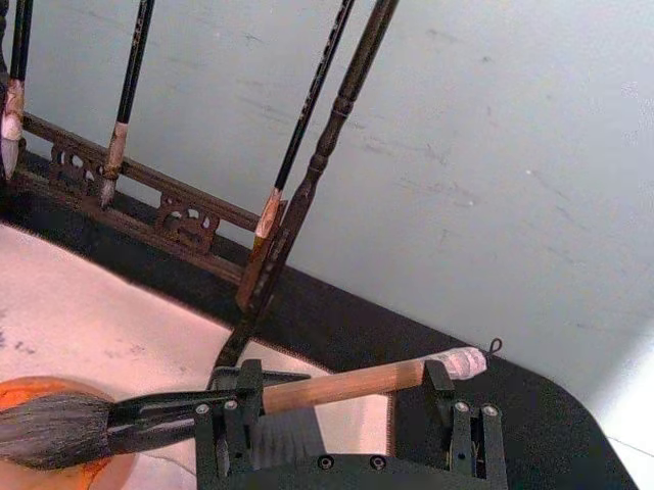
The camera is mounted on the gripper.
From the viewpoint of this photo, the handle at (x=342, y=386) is 7.9 inches away.
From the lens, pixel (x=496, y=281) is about 18.1 inches away.
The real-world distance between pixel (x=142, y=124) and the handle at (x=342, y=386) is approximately 15.7 inches.
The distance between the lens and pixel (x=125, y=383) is 10.2 inches.
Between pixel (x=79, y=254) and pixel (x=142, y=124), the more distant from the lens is pixel (x=142, y=124).
